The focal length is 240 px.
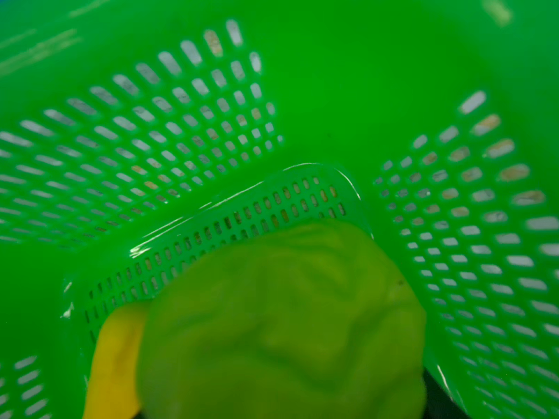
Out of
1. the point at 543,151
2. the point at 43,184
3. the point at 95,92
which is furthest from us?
the point at 43,184

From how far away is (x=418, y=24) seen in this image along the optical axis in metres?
0.059

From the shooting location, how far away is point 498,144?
61 millimetres

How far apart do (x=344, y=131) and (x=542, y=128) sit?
70mm

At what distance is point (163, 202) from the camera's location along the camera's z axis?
13.4 centimetres

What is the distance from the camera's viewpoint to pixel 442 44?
0.059 metres

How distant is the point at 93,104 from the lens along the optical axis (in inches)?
3.03

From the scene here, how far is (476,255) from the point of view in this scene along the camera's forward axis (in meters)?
0.085

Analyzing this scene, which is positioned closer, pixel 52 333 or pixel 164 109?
pixel 164 109

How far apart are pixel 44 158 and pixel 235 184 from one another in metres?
0.079

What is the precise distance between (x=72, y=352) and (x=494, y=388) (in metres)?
0.223

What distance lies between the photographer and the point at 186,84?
82 mm

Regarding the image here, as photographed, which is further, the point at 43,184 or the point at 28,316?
the point at 28,316

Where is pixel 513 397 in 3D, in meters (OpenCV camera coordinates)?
(0.102, 0.077, 0.097)

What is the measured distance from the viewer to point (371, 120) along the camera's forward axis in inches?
3.74

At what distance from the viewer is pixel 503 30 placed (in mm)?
49

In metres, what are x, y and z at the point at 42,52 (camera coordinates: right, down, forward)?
(-0.060, -0.037, 0.064)

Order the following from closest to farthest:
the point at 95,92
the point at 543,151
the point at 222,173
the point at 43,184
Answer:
the point at 543,151, the point at 95,92, the point at 43,184, the point at 222,173

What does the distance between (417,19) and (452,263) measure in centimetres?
8.9

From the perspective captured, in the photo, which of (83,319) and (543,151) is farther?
(83,319)

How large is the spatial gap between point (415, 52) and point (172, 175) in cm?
11.0

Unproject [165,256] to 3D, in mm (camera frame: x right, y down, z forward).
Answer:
(-67, 26, 146)

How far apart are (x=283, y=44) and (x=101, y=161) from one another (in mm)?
81
